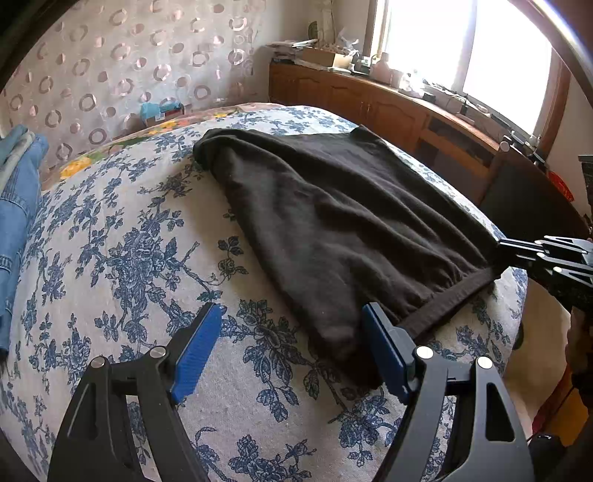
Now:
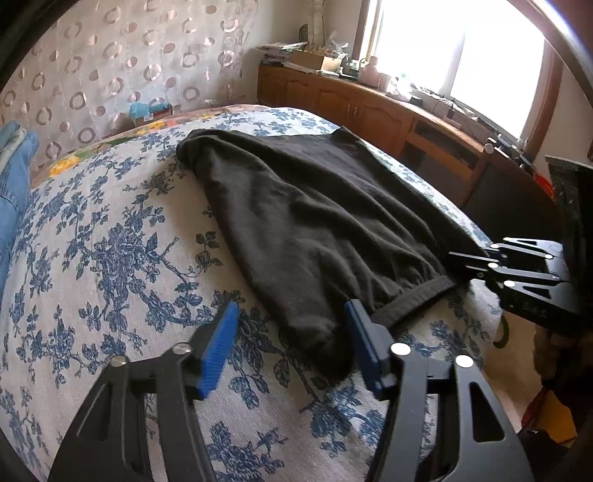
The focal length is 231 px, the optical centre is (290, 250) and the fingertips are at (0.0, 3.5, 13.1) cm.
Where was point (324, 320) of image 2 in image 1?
[354, 328]
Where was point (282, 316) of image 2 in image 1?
[313, 326]
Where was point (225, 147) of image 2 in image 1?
[244, 146]
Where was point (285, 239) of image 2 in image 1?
[312, 244]
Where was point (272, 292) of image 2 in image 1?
[302, 301]
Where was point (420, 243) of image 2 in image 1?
[447, 246]
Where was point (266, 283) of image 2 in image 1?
[295, 291]
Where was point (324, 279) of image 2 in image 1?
[355, 285]
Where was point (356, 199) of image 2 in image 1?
[381, 200]
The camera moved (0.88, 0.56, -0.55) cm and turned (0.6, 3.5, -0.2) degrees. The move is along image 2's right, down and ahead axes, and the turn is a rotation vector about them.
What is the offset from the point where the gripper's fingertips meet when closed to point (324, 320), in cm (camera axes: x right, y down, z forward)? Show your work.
Same point in image 1: (354, 328)
Lens distortion: too large to triangulate
Estimated depth ≈ 11.8 cm
Right of the camera = (x − centre x) × depth ÷ focal length = (324 − 290) × 11.8 ÷ 231 = 1.7 cm
Down from the camera = (y − centre y) × depth ÷ focal length = (320 − 250) × 11.8 ÷ 231 = 3.6 cm
Offset = (right, down, depth) − fingertips = (1.7, 3.6, 11.8) − (0.0, 3.5, 13.1) = (1.7, 0.1, -1.3) cm
Between the fingers? yes
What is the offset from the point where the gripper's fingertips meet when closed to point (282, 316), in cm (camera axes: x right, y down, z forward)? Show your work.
Same point in image 1: (313, 326)
Lens distortion: small
Without the rotation = (313, 326) rotated by (-0.6, -3.5, 0.2) degrees = (299, 328)
Disparity in x = 299 − 282 = 17 px
Pixels from centre = 299 − 290 = 9 px
Depth = (focal length × move right − pixels from centre × move ahead) ÷ disparity = (231 × 0.88 − 9 × (-0.55)) ÷ 17 = (203.28 − (-4.95)) ÷ 17 = 208.23 ÷ 17 = 12.2 cm
Right of the camera = (x − centre x) × depth ÷ focal length = (282 − 290) × 12.2 ÷ 231 = -0.4 cm
Down from the camera = (y − centre y) × depth ÷ focal length = (316 − 250) × 12.2 ÷ 231 = 3.5 cm
Offset = (right, down, depth) − fingertips = (-0.4, 3.5, 12.2) − (0.0, 3.5, 13.1) = (-0.4, 0.0, -0.9) cm
Between the fingers? yes
